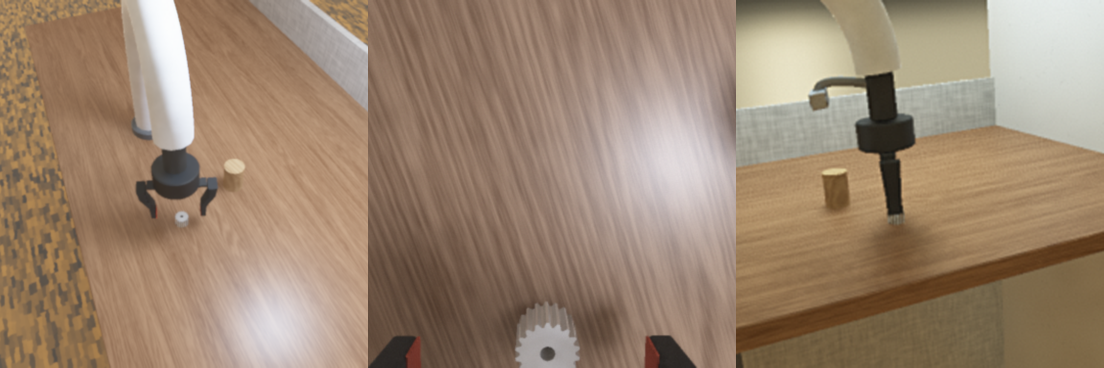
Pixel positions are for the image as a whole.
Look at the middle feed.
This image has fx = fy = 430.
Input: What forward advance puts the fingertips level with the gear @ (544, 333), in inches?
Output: around 0.4 in
